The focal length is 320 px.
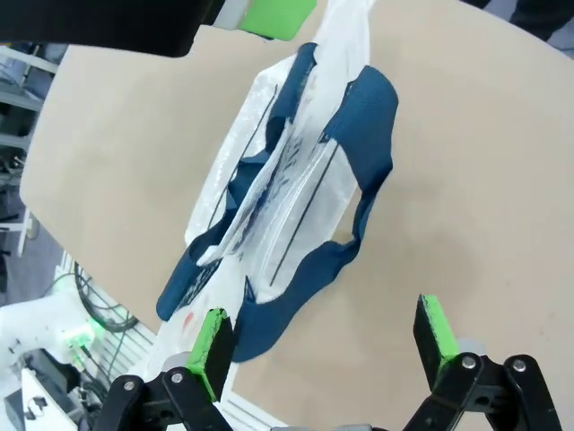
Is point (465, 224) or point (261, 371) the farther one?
point (261, 371)

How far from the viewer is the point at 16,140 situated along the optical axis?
5.183 ft

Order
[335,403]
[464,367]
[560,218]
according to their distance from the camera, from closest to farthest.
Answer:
1. [464,367]
2. [560,218]
3. [335,403]

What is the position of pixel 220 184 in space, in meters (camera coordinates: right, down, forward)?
(-0.085, -0.047, 0.401)

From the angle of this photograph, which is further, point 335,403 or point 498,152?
point 335,403

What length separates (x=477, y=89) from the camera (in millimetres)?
307

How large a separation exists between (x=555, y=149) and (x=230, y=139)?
0.400 meters

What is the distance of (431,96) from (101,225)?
0.511 meters

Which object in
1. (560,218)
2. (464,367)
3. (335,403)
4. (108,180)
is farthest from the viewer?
(108,180)

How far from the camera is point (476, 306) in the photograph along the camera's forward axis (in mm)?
309

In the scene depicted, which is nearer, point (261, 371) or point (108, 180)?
point (261, 371)

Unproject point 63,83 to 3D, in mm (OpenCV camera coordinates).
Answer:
(-478, -295, 529)

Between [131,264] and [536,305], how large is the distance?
548 millimetres

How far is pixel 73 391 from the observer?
670mm

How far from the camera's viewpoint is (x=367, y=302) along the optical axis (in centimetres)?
34.8

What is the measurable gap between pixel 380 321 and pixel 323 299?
0.071 meters

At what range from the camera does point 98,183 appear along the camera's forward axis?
47.5 cm

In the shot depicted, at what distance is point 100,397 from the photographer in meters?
0.632

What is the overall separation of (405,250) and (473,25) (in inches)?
11.57

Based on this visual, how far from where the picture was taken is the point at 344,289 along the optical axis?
1.166ft

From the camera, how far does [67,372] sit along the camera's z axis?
64.9cm

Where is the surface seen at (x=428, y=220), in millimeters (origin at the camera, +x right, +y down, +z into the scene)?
(151, -1, 328)

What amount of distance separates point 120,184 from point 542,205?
22.59 inches
